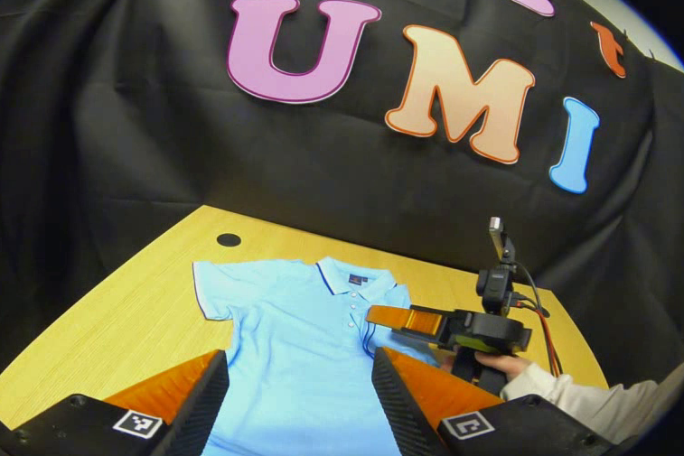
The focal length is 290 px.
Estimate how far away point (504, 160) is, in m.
0.508
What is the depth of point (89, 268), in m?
0.755
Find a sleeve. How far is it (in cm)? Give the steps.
Pixel: (230, 285)
Endpoints: (194, 290), (267, 290)
Size in the image = 267 - 194 = 73 px
True size: about 12.2 cm
Distance = focal length * true size / size in the image = 290 * 12.2 / 73 = 48.5 cm
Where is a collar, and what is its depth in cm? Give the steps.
Pixel: (335, 269)
Endpoints: (320, 273), (390, 288)
Size in the image = sqrt((390 - 320)^2 + (288 - 273)^2) = 72 px
True size: about 13.7 cm
Distance = focal length * true size / size in the image = 290 * 13.7 / 72 = 55.2 cm
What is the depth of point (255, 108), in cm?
54.7
